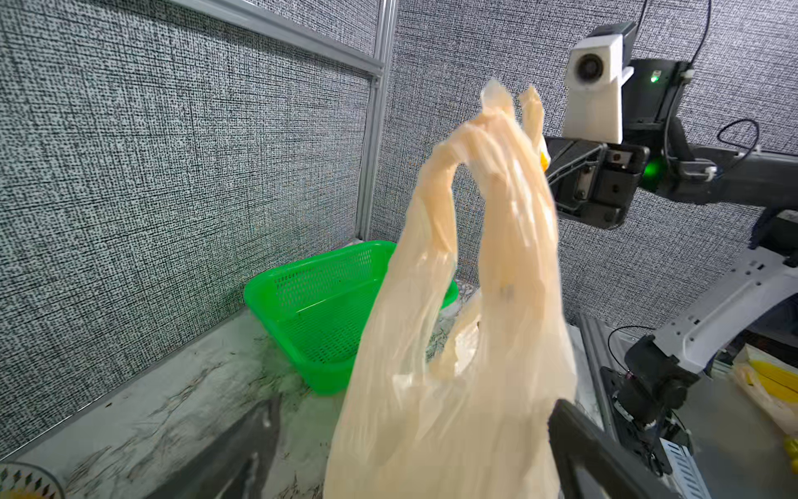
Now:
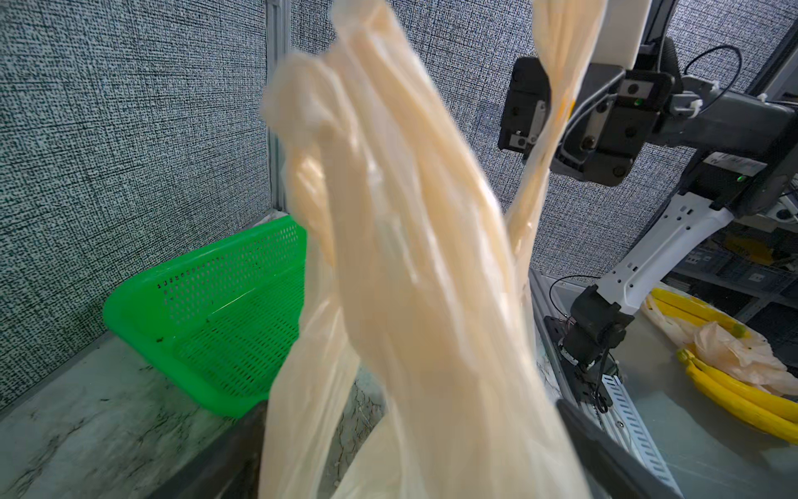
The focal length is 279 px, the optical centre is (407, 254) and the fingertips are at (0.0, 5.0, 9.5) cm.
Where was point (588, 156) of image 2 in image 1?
[580, 205]
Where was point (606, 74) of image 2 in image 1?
[588, 147]
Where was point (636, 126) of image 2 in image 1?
[619, 184]
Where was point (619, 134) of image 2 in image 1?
[608, 190]
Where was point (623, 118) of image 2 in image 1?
[610, 178]
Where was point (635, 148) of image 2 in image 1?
[623, 201]
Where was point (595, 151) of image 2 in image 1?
[588, 201]
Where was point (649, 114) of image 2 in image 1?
[629, 175]
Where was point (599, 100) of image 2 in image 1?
[579, 165]
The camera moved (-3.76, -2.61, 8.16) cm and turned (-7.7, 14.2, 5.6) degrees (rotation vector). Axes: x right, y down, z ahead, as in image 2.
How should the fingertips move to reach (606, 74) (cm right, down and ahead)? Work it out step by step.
Same point in image 1: (588, 147)
Lens distortion: small
With the camera's turn undone = (588, 147) rotated by (7.7, -14.2, -5.6) degrees = (498, 103)
Parallax in x = 498 − 606 = -108 px
Pixels from centre = 498 − 407 = 91 px
Depth = (focal length × move right − pixels from centre × move ahead) / parallax = (279 × (-3.76) − 91 × 8.16) / (-108) = (-1049.04 − 742.56) / (-108) = -1791.6 / (-108) = 16.6 cm
Right of the camera ≈ 11.8 cm
Down from the camera ≈ -10.1 cm
Offset = (right, down, depth) − fingertips = (11.8, -10.1, 16.6) − (0.0, 5.0, 9.5) = (11.8, -15.1, 7.1) cm
If I closed now, would that point be between the fingertips? no
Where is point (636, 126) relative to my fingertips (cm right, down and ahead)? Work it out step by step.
Same point in image 1: (619, 184)
Lens distortion: small
With the camera's turn undone = (619, 184) rotated by (7.7, -14.2, -5.6) degrees = (524, 139)
Parallax in x = 524 − 636 = -112 px
Pixels from centre = 524 − 407 = 117 px
Depth = (focal length × move right − pixels from centre × move ahead) / parallax = (279 × (-3.76) − 117 × 8.16) / (-112) = (-1049.04 − 954.72) / (-112) = -2003.76 / (-112) = 17.9 cm
Right of the camera ≈ 14.7 cm
Down from the camera ≈ -7.7 cm
Offset = (right, down, depth) − fingertips = (14.7, -7.7, 17.9) − (0.0, 5.0, 9.5) = (14.7, -12.7, 8.4) cm
If I closed now, would that point be between the fingertips? no
